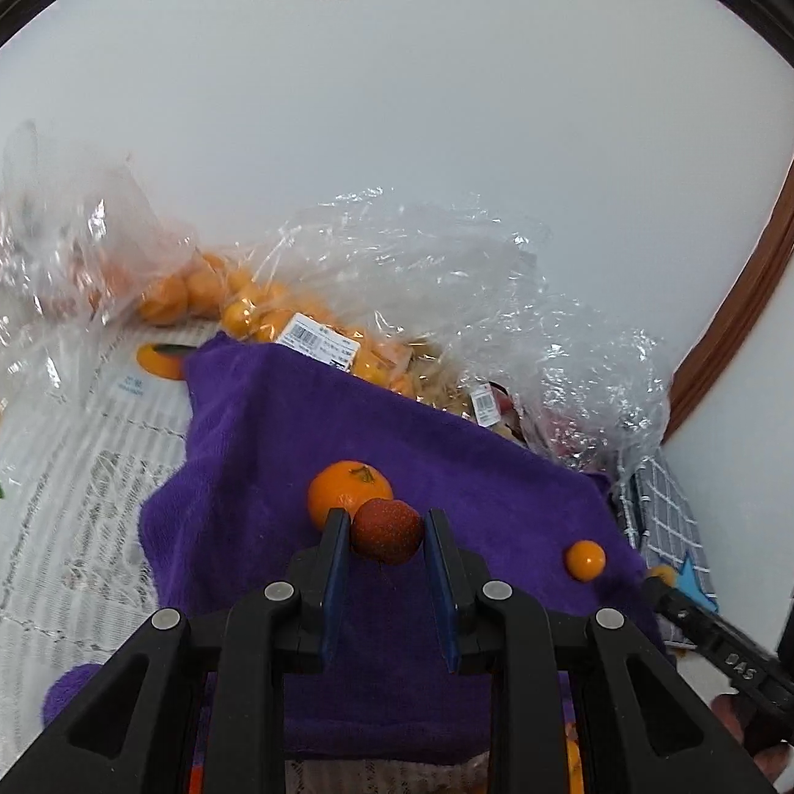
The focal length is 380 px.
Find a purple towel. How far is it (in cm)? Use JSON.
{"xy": [224, 528], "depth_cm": 14.3}
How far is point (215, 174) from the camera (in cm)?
26.1
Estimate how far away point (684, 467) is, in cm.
54.1
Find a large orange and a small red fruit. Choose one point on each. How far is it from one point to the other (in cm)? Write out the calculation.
Large orange: pixel (346, 484), depth: about 17.3 cm
Small red fruit: pixel (386, 528), depth: about 11.4 cm
Difference in the image plane: about 1.9 cm
Depth difference = 17.3 - 11.4 = 5.9 cm
Total distance = sqrt(difference in the image plane^2 + depth difference^2) = sqrt(1.9^2 + 5.9^2) = 6.2 cm
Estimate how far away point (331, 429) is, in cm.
23.5
